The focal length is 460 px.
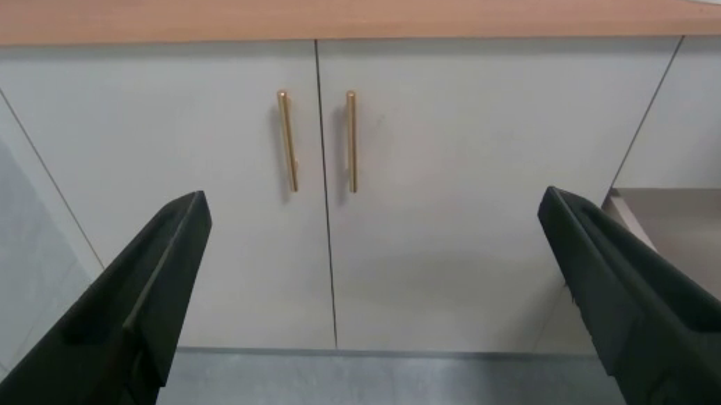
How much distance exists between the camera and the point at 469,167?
0.64m

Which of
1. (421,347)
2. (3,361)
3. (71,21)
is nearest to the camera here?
(71,21)

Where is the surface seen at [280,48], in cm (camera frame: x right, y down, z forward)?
(-9.1, -17.4, 52.0)

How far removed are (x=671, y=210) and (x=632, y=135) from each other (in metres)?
0.33

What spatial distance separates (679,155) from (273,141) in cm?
54.6

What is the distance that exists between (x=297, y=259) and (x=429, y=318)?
0.30 metres

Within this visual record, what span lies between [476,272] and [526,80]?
1.169 feet

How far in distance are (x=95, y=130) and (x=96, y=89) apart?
0.205 ft

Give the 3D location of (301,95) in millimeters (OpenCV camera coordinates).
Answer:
(-73, -130, 561)

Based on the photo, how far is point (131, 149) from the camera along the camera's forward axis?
24.10 inches

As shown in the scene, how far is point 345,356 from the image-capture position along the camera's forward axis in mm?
1053

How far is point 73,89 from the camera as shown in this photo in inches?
21.70

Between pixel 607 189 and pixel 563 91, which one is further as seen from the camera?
pixel 607 189

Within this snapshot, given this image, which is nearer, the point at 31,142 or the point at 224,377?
the point at 31,142

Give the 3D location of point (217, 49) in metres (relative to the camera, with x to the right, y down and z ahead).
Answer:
(-0.163, -0.174, 0.521)

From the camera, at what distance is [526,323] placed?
889mm

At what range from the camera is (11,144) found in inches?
23.78

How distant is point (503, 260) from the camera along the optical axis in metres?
0.77

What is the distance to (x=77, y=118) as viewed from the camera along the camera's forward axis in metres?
0.58

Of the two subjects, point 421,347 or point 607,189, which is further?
point 421,347

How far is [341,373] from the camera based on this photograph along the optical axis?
3.367 ft

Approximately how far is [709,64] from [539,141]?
196mm

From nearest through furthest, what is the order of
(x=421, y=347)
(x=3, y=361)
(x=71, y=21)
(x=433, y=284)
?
(x=71, y=21), (x=3, y=361), (x=433, y=284), (x=421, y=347)
